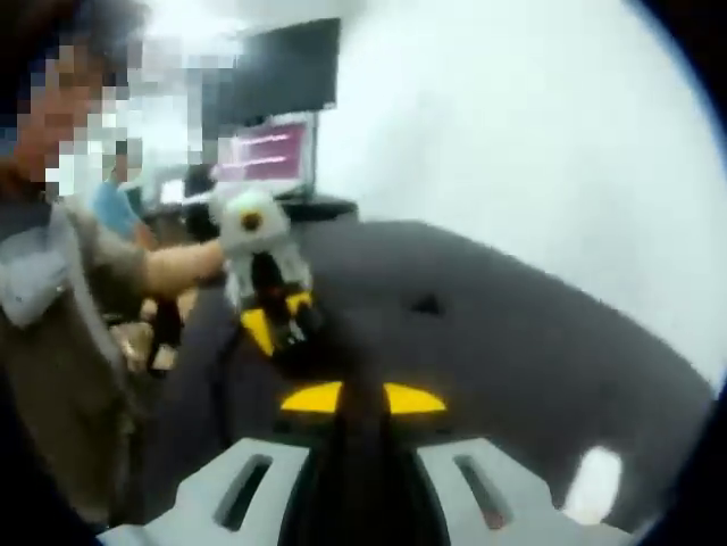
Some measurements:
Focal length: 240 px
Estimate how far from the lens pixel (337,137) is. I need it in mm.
1655 mm.
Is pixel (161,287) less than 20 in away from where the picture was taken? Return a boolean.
True
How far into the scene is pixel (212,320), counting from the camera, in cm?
23.2 cm.
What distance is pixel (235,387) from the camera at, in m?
0.153 m.
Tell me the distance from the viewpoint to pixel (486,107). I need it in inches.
20.0 in.
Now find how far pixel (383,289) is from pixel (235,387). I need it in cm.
23.1 cm.
